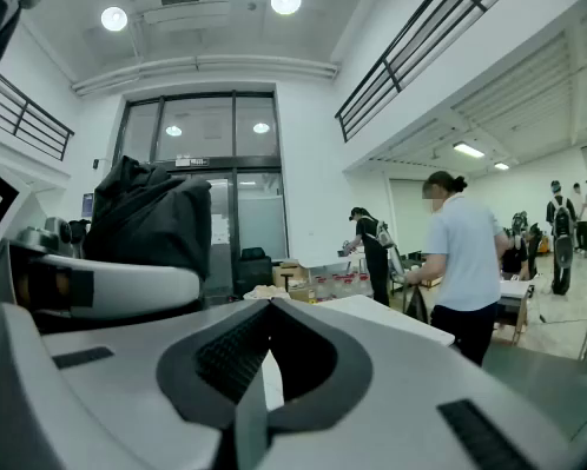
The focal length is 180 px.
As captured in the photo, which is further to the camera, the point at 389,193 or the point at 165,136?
the point at 389,193

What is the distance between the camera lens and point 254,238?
3.173m

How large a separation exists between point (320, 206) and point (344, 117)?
1.946 meters

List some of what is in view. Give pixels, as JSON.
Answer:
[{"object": "umbrella", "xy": [140, 218]}]

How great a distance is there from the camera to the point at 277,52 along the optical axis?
8.123ft

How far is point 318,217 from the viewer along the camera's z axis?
3205 mm

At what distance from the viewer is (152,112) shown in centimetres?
258.0

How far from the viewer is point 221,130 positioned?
117.94 inches

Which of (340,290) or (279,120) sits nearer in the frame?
(340,290)

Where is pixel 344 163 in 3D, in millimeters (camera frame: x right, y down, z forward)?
(991, -1337, 3163)

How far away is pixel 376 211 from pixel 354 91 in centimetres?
236.9

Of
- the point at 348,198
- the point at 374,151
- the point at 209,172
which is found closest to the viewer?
the point at 374,151

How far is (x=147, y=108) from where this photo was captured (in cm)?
254.2

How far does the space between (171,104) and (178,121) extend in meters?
0.561

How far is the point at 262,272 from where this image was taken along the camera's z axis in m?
2.405

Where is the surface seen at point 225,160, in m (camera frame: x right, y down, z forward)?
(-1.243, -1.365, 2.954)

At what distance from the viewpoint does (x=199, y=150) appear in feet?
9.482

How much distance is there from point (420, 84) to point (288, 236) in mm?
2907
